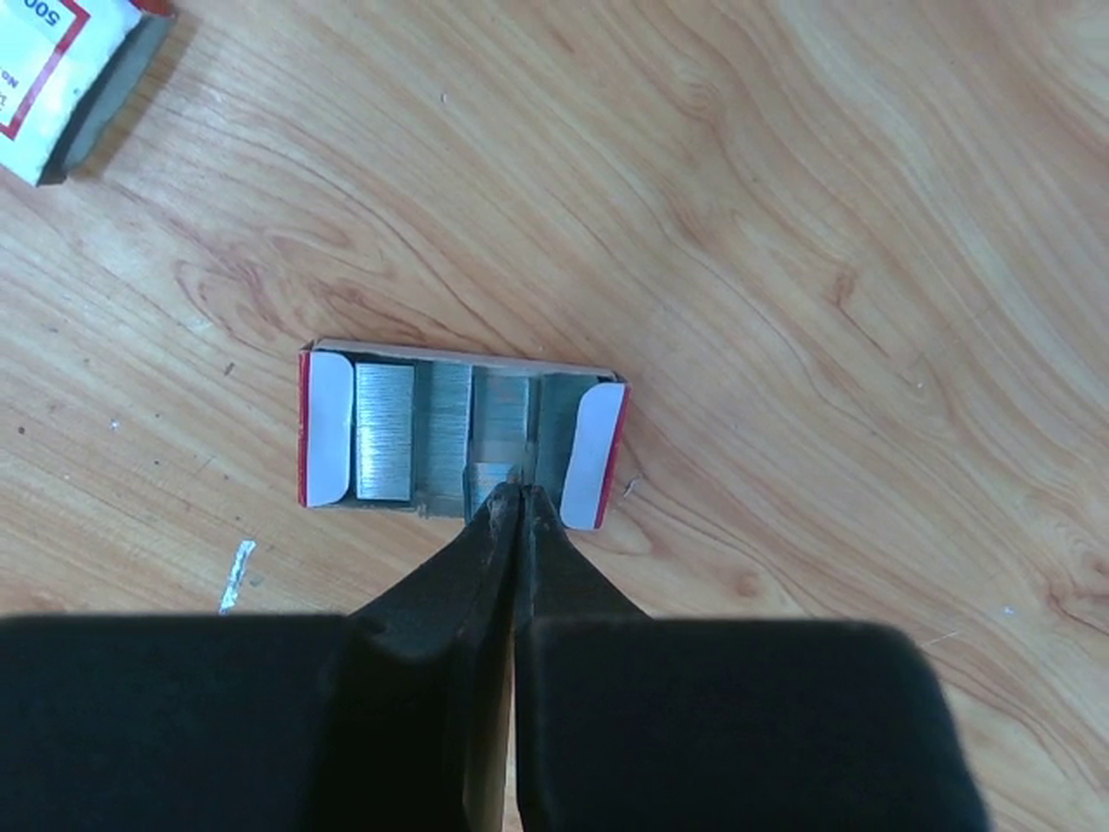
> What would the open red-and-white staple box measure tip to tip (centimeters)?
7.1 cm.
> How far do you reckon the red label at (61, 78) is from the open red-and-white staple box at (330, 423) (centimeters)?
7.7 cm.
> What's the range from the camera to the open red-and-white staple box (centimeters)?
14.8 cm.
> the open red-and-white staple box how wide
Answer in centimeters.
3.9 cm.
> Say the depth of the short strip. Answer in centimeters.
15.7 cm.
